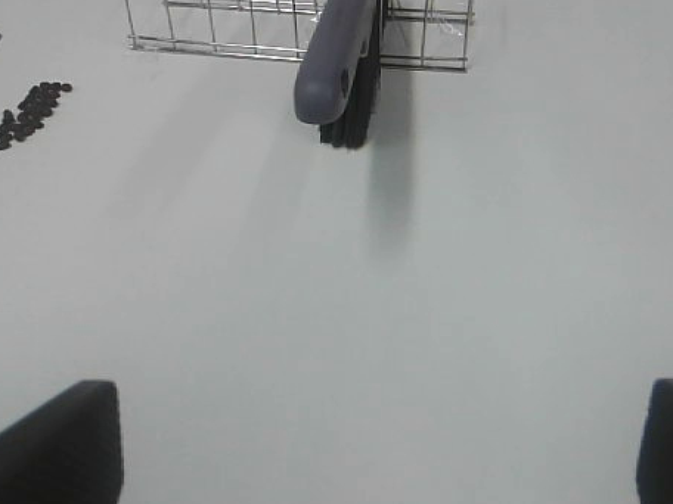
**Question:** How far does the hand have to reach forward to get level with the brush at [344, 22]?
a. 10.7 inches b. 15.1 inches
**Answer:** b. 15.1 inches

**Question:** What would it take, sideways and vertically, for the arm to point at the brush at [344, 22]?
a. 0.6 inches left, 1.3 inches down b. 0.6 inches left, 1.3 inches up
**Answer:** b. 0.6 inches left, 1.3 inches up

